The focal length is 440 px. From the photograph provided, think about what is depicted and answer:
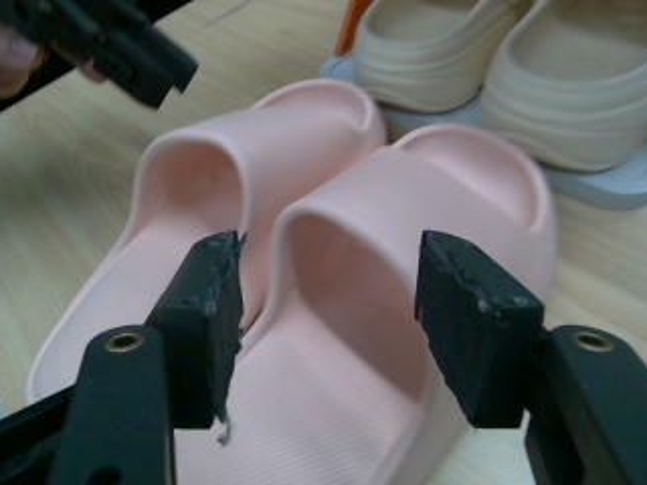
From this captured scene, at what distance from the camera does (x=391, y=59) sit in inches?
10.57

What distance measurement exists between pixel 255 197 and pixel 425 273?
0.347 feet

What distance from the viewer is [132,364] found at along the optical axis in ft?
0.209

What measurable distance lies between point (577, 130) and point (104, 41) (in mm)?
246

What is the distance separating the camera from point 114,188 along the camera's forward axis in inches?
12.58

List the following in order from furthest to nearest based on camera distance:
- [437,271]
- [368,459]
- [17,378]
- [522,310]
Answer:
[17,378] > [368,459] > [437,271] > [522,310]

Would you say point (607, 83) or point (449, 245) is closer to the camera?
point (449, 245)

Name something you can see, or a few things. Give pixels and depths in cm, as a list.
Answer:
- grey rack [609,182]: 23.7 cm

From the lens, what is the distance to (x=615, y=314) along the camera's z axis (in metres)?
0.207

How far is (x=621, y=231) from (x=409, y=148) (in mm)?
115

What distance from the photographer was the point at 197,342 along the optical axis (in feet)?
0.237

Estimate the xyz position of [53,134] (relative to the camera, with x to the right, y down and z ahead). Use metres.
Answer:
(-0.247, -0.099, 0.383)

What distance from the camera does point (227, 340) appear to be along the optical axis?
0.084m

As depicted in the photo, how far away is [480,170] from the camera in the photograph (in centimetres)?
23.6

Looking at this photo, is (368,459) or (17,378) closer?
(368,459)

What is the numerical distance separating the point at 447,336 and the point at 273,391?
0.424 ft

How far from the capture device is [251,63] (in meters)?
0.397

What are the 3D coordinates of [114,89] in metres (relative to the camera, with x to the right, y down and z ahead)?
(-0.204, -0.149, 0.413)
